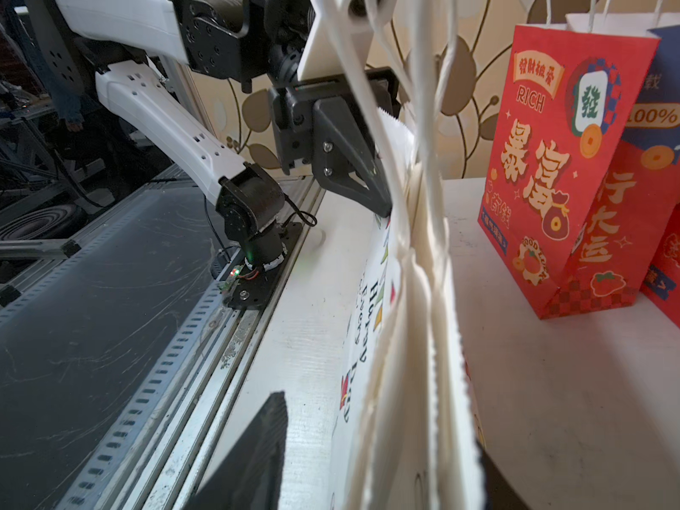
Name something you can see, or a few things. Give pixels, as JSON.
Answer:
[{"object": "bag", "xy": [409, 354]}]

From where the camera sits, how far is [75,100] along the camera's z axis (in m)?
0.37

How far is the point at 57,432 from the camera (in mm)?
350

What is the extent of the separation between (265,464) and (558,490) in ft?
0.89

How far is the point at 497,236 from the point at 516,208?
65 mm

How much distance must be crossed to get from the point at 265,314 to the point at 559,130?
1.351 ft

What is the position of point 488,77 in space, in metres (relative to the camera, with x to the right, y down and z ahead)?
(0.296, -0.328, 0.543)

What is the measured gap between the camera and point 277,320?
16.24 inches

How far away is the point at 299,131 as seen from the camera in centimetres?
21.8

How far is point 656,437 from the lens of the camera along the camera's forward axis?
23.0 cm

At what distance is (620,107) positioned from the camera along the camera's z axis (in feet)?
0.66

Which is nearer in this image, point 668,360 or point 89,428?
point 668,360

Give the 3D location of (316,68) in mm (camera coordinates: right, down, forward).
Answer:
(-17, -128, 209)

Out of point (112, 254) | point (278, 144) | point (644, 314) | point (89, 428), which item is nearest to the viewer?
point (278, 144)

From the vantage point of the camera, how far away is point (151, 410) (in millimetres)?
346

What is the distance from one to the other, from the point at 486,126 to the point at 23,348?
89.4 centimetres

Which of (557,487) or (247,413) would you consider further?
(247,413)

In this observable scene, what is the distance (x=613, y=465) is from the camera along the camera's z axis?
225 millimetres
